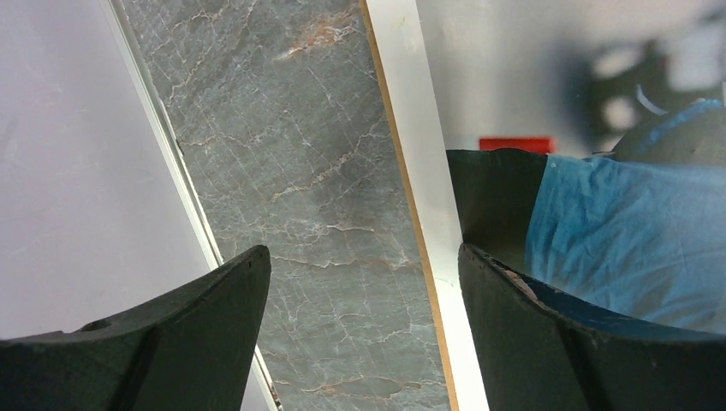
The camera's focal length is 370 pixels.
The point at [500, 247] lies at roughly 0.145 m from the camera.
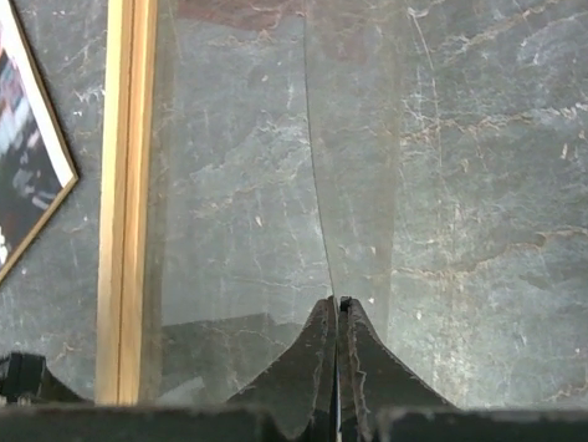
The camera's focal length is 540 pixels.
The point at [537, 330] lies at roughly 0.202 m from the camera.
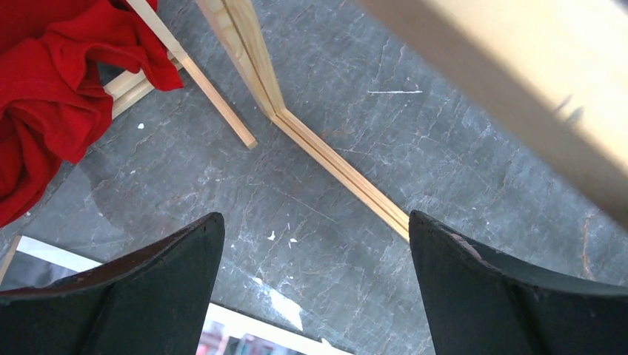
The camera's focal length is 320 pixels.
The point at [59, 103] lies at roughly 0.276 m from the camera.
